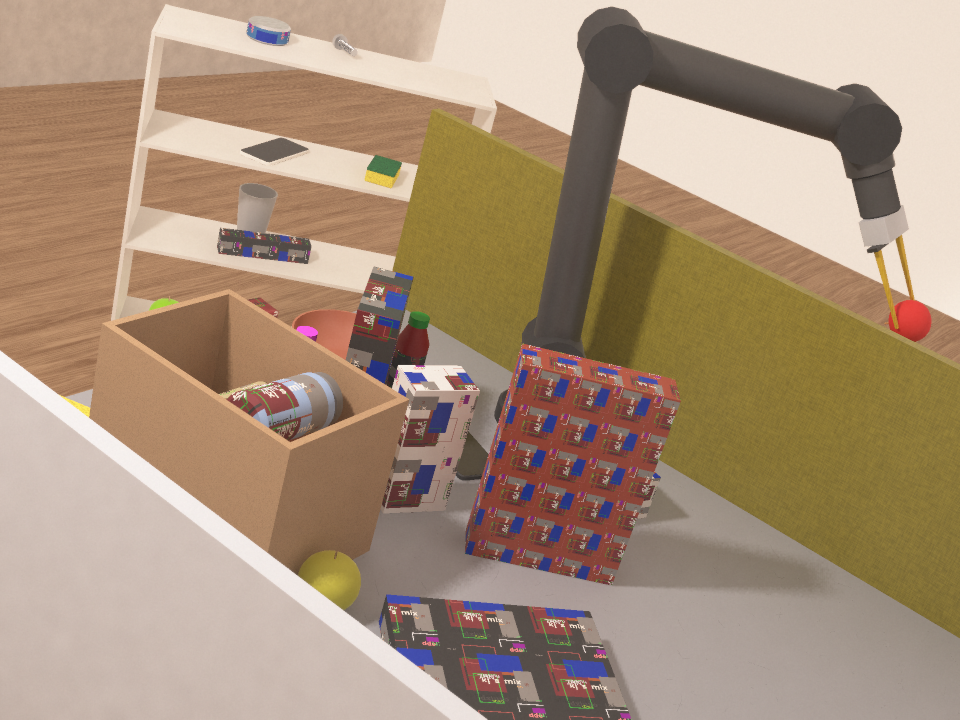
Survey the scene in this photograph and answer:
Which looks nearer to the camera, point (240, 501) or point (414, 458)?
point (240, 501)

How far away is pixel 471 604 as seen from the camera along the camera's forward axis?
1509mm

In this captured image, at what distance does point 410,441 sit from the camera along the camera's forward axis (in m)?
1.652

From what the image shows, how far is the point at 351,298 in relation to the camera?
431.8 centimetres

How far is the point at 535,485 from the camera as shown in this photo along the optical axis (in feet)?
5.303

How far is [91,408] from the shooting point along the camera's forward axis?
5.074 ft

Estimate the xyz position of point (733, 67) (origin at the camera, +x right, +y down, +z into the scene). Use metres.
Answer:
(0.340, -0.392, 1.763)

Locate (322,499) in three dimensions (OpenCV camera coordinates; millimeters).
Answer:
(-176, 156, 1468)

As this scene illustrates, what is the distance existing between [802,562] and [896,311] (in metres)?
0.394

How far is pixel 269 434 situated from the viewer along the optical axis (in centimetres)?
138.1

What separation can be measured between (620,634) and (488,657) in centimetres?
23.2

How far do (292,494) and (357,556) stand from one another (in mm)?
219

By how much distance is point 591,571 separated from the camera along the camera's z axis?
1.675m

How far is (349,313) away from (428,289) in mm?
185

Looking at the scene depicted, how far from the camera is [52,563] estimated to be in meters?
1.070

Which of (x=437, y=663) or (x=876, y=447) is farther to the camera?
(x=876, y=447)

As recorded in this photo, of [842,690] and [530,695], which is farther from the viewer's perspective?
[842,690]

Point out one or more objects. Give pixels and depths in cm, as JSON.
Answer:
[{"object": "box", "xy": [570, 464], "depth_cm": 160.2}]
